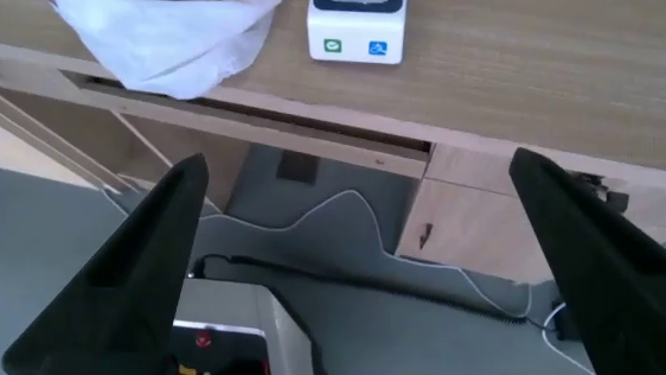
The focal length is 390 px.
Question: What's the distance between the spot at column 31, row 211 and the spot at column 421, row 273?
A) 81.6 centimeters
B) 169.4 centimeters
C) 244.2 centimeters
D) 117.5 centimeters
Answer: D)

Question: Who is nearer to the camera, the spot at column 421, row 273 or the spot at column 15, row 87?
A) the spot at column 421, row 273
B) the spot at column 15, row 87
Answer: B)

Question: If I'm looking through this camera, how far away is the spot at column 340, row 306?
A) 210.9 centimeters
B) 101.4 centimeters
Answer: B)

